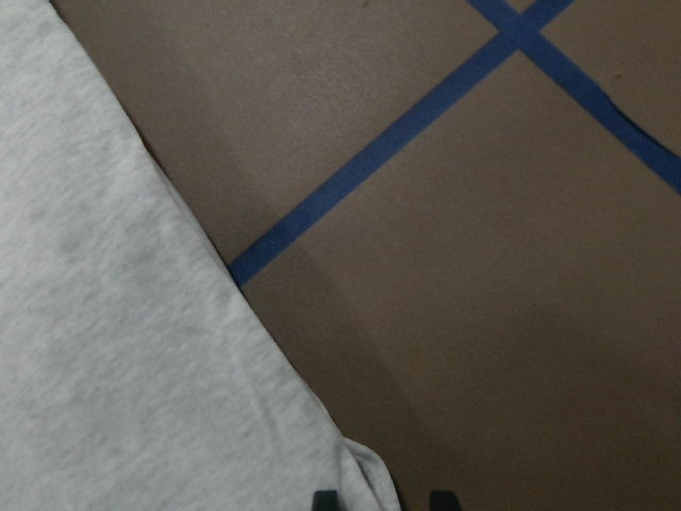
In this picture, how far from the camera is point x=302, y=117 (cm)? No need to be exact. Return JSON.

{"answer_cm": 20}

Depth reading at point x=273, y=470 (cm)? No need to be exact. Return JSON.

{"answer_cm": 17}

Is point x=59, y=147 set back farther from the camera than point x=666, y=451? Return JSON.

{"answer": true}

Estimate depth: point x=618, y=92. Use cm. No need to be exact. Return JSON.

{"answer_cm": 18}

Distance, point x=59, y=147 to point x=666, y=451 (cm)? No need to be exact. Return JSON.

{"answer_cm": 24}

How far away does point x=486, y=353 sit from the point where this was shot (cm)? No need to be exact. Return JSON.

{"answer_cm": 17}

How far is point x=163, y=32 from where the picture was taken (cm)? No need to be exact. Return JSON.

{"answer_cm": 21}

